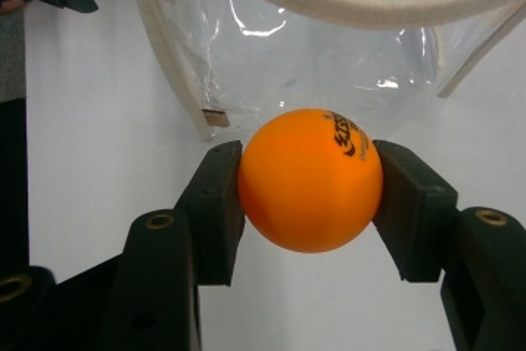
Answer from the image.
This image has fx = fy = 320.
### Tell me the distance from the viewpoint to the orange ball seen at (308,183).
84 mm

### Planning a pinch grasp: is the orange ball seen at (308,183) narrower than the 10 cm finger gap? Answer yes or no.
Yes

